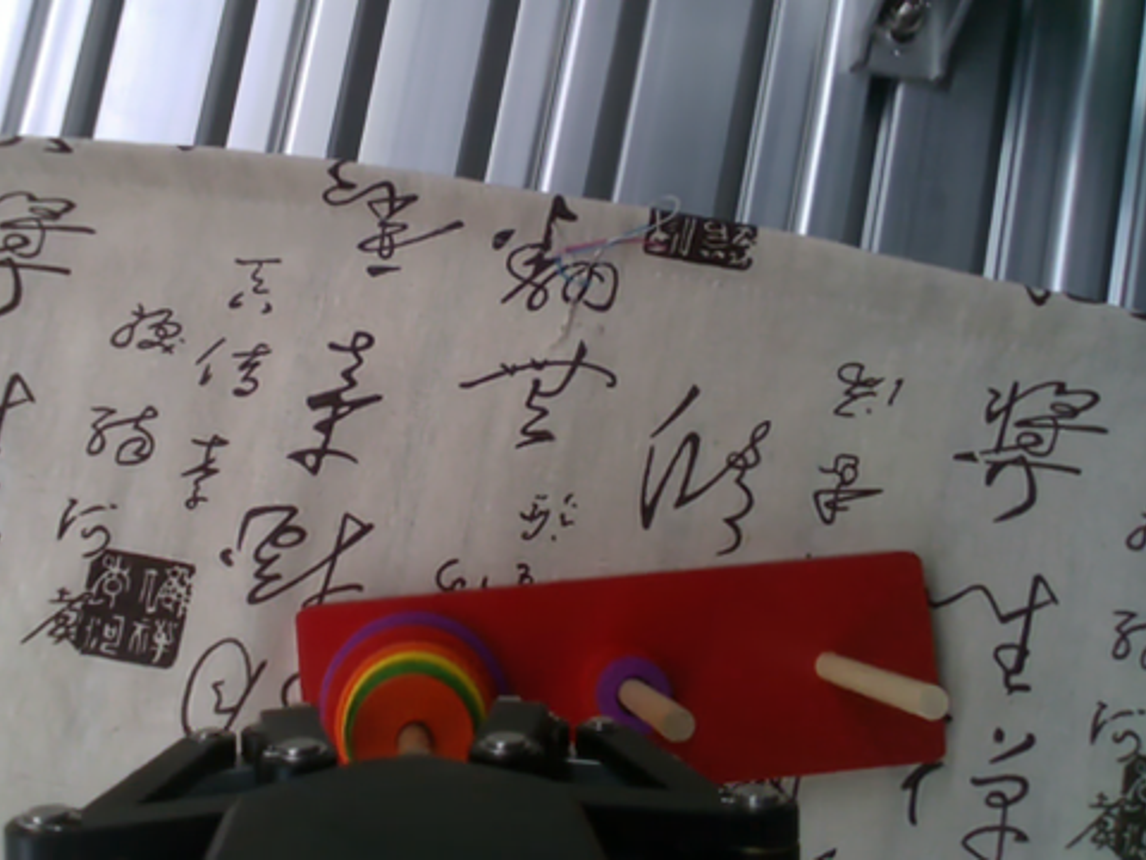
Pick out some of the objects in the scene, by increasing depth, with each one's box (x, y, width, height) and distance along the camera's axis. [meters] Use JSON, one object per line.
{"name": "colorful stacking ring", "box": [320, 614, 184, 148], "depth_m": 0.269}
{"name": "red wooden peg board", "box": [296, 552, 649, 229], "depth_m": 0.305}

